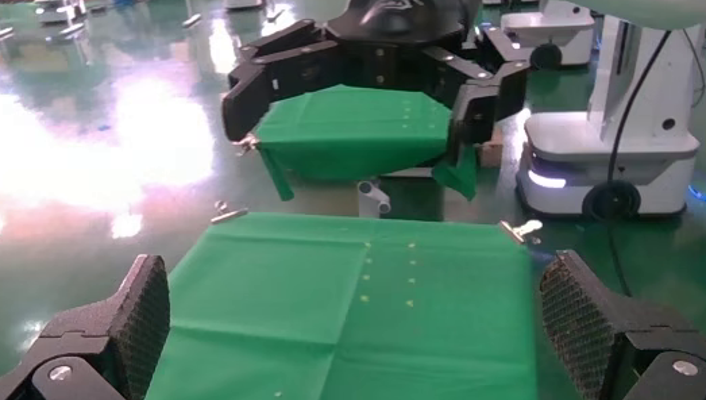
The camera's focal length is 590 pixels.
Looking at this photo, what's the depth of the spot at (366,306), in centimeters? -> 88
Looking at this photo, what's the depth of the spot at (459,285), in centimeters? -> 92
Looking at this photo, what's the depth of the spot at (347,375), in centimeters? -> 75
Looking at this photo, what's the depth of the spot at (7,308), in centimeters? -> 189
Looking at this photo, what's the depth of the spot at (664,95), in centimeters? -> 202
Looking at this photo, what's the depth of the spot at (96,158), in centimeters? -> 294
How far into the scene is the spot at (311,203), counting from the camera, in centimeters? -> 182
